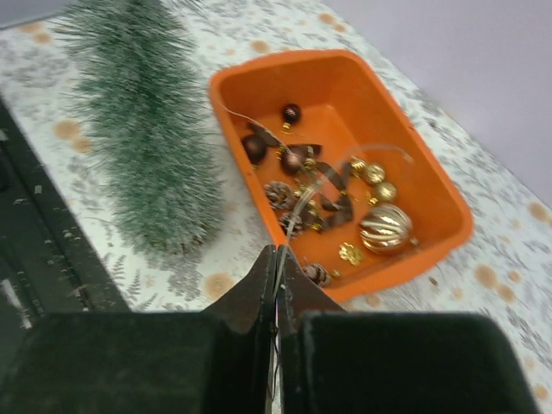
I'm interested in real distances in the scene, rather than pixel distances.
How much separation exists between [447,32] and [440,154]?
0.752ft

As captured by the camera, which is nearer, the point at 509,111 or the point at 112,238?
the point at 112,238

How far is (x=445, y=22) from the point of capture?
625 millimetres

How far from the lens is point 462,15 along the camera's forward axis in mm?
596

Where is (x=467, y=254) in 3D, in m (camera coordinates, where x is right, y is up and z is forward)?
(0.317, -0.075, 0.566)

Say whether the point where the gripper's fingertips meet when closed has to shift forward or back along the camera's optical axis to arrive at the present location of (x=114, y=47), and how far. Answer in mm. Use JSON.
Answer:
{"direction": "forward", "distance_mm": 91}

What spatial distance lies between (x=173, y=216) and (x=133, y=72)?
0.17 m

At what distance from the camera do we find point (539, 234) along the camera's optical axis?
0.61m

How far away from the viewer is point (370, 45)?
0.77m

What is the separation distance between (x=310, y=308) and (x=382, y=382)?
5.2cm

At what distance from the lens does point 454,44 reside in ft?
2.07

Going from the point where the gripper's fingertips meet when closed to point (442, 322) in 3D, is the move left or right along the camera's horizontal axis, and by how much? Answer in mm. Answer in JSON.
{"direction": "right", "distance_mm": 18}

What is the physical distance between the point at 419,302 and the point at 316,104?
392mm

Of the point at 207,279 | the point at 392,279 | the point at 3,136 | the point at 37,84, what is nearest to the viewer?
the point at 392,279

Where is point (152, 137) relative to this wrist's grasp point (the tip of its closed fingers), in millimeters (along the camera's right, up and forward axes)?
(-112, 85, 153)

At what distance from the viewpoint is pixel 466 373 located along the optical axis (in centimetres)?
3.0

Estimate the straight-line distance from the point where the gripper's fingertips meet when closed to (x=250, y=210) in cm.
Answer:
38.7

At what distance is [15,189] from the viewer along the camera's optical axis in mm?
484

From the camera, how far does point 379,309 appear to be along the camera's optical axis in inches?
19.66

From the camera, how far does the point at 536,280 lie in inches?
22.35

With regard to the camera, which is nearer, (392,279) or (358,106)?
(392,279)

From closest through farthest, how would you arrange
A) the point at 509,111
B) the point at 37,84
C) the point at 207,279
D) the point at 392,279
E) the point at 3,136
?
the point at 392,279, the point at 207,279, the point at 3,136, the point at 37,84, the point at 509,111

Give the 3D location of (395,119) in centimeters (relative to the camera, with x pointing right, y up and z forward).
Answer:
(18.5, 14.5, 53.5)

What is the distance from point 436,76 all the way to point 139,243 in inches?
25.70

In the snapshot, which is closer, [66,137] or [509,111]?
[66,137]

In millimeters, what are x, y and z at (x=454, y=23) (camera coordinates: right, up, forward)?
(322, 343, 612)

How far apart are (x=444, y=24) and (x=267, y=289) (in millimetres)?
722
